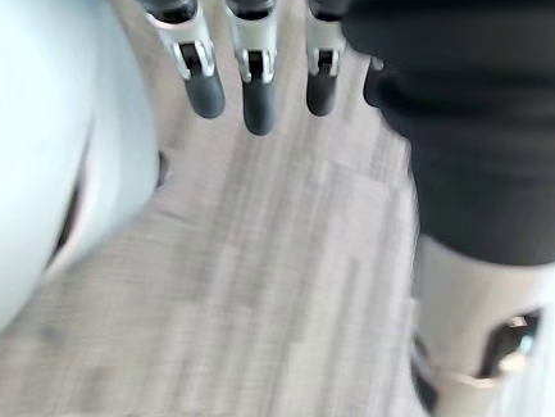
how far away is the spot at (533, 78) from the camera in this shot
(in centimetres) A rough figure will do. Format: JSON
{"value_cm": 5}
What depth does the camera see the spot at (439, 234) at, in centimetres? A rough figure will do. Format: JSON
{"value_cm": 7}
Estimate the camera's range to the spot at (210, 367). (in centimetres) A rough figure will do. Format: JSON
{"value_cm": 66}
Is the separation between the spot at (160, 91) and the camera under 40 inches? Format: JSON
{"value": true}
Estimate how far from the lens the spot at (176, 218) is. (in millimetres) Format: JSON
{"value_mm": 633}
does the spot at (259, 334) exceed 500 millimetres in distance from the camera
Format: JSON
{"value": true}
